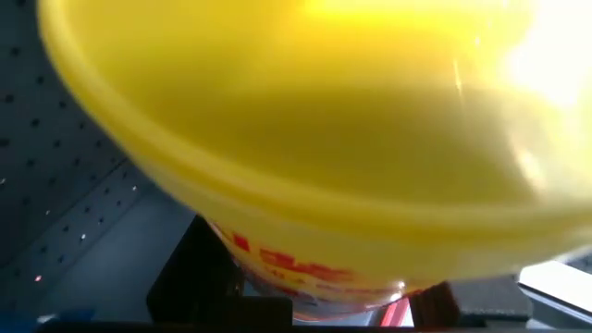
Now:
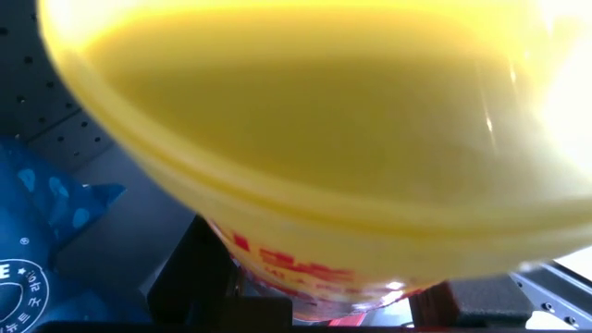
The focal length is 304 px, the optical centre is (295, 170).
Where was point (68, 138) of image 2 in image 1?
[26, 270]
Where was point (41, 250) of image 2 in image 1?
out of view
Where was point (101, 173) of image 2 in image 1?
[68, 297]
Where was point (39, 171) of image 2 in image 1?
out of view
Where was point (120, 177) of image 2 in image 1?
[90, 297]
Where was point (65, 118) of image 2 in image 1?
[18, 252]
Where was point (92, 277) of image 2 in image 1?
out of view
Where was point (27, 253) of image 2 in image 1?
out of view
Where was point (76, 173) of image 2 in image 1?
[39, 302]
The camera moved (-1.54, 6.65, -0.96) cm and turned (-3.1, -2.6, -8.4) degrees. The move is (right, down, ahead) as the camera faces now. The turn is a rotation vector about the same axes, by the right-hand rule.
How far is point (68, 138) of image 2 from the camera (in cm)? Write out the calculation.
In image 1: (26, 270)
Lens distortion: small
Without the rotation = (26, 270) rotated by (3.1, 2.6, 8.4) degrees = (43, 212)
Parallax in y = 212 − 138 = 74 px
Pixels from centre = 212 − 170 = 42 px
Depth = (focal length × move down − pixels from centre × move ahead) / parallax = (304 × 6.65 − 42 × (-0.96)) / 74 = (2021.6 − (-40.32)) / 74 = 2061.92 / 74 = 27.9 cm
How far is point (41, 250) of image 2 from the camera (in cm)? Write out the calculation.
In image 1: out of view, so can't triangulate
Depth ≈ 14.3 cm
